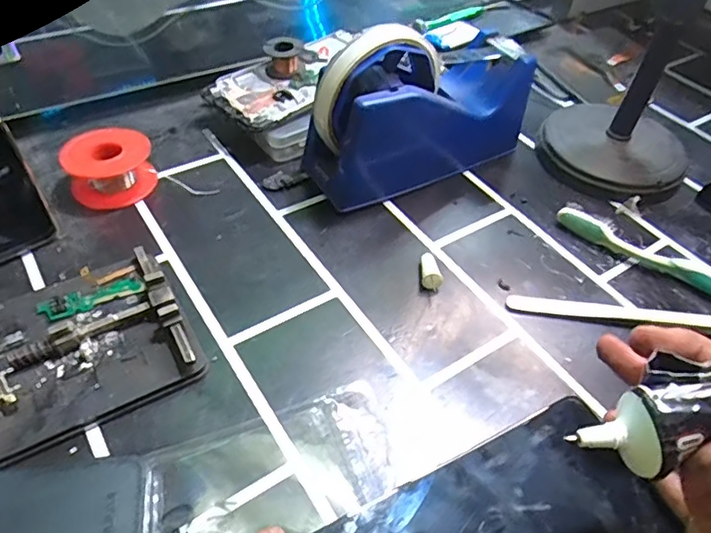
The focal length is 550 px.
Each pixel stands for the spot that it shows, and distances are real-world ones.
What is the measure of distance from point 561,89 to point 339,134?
0.251 metres

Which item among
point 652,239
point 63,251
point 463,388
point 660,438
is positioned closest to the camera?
point 660,438

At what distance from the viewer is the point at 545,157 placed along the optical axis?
0.405 metres

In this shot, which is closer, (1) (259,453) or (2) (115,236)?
(1) (259,453)

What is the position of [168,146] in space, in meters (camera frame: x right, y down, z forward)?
(-0.136, -0.087, 0.397)

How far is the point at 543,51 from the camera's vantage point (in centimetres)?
51.0

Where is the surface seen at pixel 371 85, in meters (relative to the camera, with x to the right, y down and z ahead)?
(0.009, -0.109, 0.329)

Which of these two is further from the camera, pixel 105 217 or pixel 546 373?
pixel 105 217

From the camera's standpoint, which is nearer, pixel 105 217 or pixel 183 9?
pixel 105 217

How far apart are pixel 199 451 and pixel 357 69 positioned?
218mm

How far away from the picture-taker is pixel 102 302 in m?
0.288

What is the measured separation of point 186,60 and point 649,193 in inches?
15.27

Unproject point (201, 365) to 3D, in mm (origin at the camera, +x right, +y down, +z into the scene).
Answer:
(-76, 49, 269)

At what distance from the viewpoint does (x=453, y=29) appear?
0.504 m

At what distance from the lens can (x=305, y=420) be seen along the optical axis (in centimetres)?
25.6

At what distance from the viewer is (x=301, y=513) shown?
0.231 meters

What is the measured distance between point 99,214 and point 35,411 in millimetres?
141

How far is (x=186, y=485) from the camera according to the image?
9.16 inches

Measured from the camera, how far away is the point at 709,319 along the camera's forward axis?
30.9 centimetres

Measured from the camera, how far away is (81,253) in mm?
322

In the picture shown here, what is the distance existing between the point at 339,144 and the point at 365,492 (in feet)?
0.662

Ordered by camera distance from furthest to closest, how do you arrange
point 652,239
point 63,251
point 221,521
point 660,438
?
point 652,239 → point 63,251 → point 221,521 → point 660,438

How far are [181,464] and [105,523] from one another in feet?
0.118
